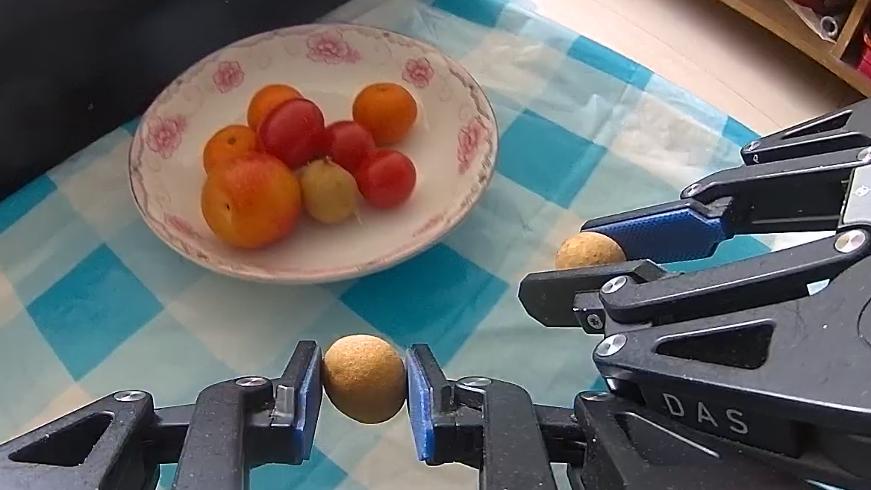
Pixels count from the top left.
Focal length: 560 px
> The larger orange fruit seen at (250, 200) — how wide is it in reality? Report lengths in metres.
The larger orange fruit seen at (250, 200): about 0.043 metres.
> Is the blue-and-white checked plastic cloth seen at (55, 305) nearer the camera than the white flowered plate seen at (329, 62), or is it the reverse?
The blue-and-white checked plastic cloth is in front.
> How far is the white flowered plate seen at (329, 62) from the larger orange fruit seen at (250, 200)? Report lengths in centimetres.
Somewhere around 13.3 centimetres.
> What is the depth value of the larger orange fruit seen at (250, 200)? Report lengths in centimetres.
It's 22.9 centimetres away.
